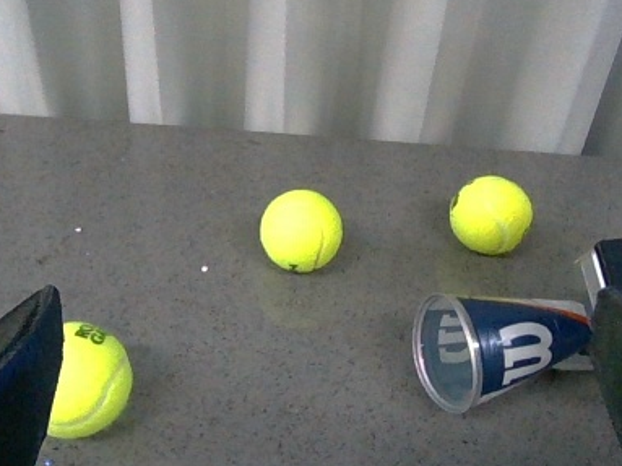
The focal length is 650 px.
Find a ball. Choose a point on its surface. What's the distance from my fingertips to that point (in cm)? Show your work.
Where the fingertips would meet: at (319, 316), depth ~ 10.2 cm
Ball: at (301, 226), depth ~ 50.5 cm
Ahead = object depth - fingertip depth = 50.5 - 10.2 = 40.3 cm
Right of the fingertips ~ 2.1 cm
Down from the fingertips ~ 1.5 cm
Total distance = sqrt(ahead**2 + right**2 + down**2) = sqrt(40.3**2 + 2.1**2 + 1.5**2) = 40.4 cm
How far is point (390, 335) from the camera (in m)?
0.479
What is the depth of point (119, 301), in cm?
49.5
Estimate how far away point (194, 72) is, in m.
0.725
